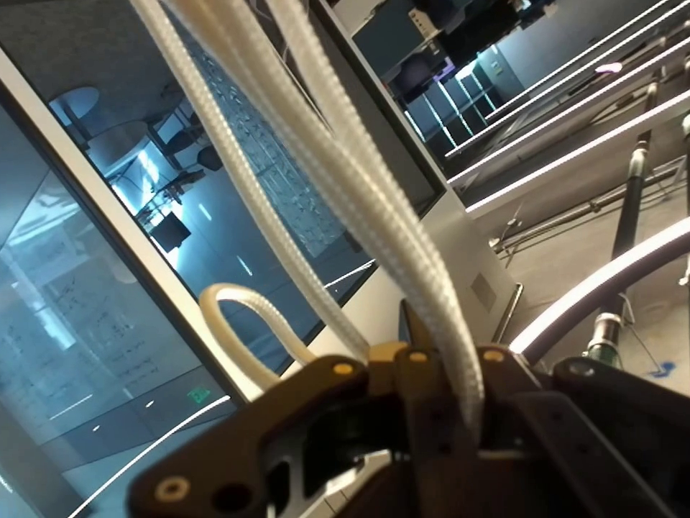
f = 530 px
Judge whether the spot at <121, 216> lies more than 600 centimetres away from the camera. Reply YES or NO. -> NO
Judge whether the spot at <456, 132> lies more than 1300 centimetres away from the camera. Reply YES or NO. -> NO
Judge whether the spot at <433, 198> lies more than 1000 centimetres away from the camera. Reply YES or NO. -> NO
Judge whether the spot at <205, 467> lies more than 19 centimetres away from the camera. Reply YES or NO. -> NO
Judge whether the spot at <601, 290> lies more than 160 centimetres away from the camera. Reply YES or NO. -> YES
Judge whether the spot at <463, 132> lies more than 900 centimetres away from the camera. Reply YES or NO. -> NO
